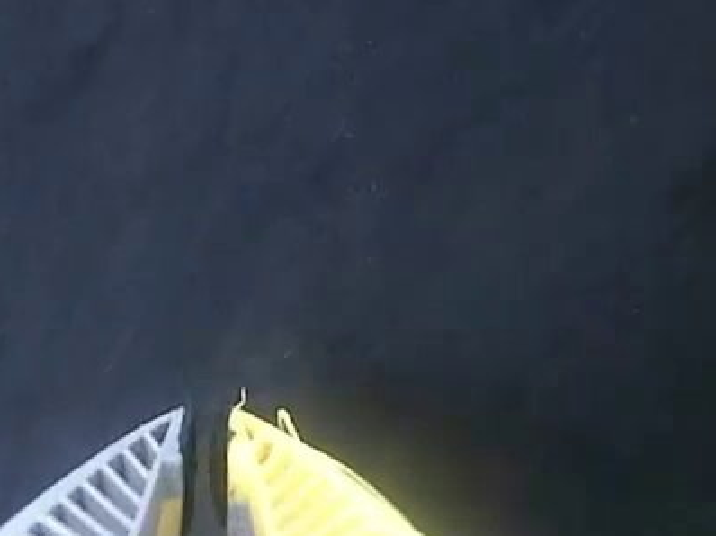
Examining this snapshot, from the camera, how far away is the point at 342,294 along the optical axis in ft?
0.524

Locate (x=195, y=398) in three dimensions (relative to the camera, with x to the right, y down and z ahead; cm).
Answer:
(-3.2, 2.6, 15.8)

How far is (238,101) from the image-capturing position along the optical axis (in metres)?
0.165

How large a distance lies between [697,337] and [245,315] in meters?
0.085

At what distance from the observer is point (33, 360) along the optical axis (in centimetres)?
15.9

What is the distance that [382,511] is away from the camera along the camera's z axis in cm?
10.2

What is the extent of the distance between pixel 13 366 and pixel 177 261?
1.55 inches

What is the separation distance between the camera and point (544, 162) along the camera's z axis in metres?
0.162

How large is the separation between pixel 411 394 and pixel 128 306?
59mm

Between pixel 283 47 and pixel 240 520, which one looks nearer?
pixel 240 520

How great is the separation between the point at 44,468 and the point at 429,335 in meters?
0.080

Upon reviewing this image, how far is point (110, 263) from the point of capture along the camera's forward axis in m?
0.161

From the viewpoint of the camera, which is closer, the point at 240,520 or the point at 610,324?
the point at 240,520

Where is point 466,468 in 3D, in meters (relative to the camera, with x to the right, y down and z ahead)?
(0.021, 0.038, 0.155)

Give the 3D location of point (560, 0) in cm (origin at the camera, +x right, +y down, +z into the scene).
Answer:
(3.9, -5.1, 16.6)

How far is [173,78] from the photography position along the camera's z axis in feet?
0.544

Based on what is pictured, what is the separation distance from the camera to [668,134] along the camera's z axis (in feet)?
0.533

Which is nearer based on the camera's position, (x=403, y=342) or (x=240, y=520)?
(x=240, y=520)

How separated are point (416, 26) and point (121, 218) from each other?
7.0 cm

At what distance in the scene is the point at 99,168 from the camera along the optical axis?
0.537ft
